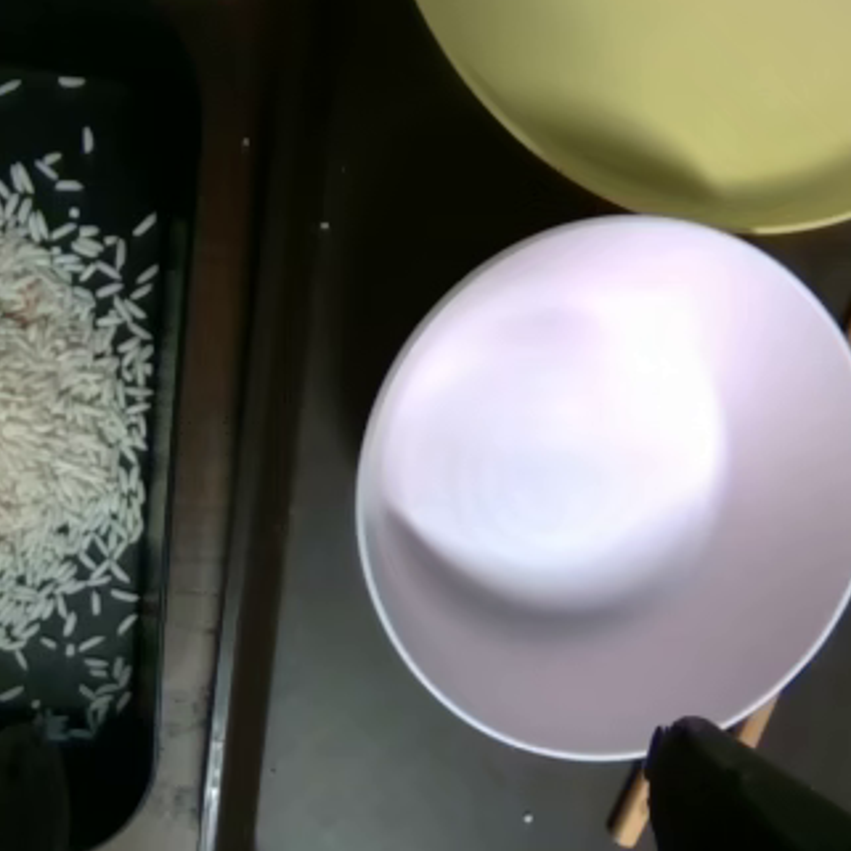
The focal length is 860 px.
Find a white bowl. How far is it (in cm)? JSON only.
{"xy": [619, 475], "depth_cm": 23.3}
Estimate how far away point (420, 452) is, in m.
0.222
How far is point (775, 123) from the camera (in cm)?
22.8
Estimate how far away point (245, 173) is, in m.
0.212
